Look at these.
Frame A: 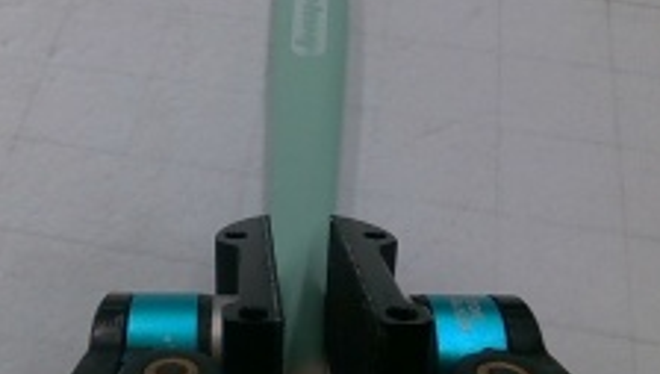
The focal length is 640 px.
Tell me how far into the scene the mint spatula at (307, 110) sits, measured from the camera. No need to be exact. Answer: 0.12 m, roughly.
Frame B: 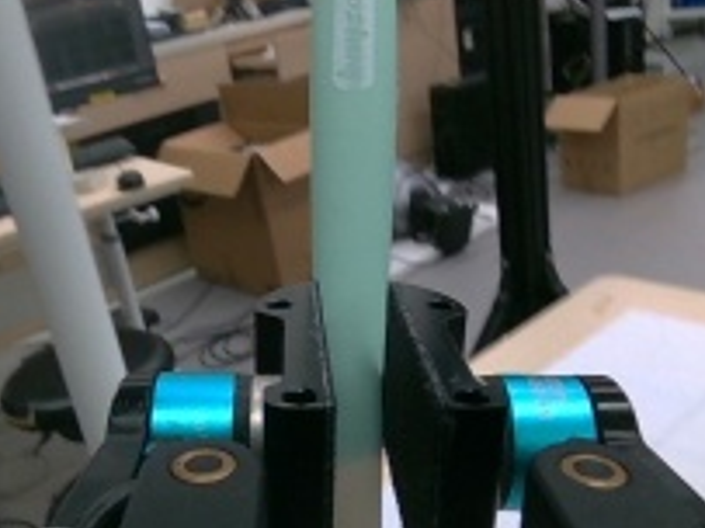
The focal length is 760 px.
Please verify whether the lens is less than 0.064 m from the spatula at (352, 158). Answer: No
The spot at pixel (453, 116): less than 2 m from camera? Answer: No
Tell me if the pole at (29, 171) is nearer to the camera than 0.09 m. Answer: No
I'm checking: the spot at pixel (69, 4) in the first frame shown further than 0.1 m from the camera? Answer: Yes
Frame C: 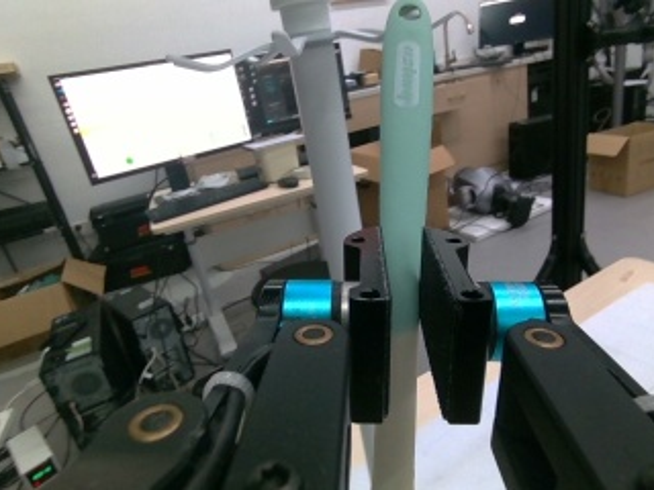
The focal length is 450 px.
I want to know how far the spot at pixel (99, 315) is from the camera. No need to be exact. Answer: It's about 1.58 m away.
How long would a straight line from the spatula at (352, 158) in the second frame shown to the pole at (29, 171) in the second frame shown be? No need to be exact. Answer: Close to 0.14 m.
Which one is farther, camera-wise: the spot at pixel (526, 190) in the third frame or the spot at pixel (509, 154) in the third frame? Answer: My answer is the spot at pixel (509, 154) in the third frame.
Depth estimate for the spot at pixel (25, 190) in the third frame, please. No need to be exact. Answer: I'd estimate 2.58 m.
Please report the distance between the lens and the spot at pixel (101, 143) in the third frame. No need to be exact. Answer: It's about 1.60 m away.
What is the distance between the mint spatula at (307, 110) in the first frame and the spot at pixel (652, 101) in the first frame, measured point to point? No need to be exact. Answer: Roughly 0.07 m.
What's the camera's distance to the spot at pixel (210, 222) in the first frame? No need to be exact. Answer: It's 0.12 m away.
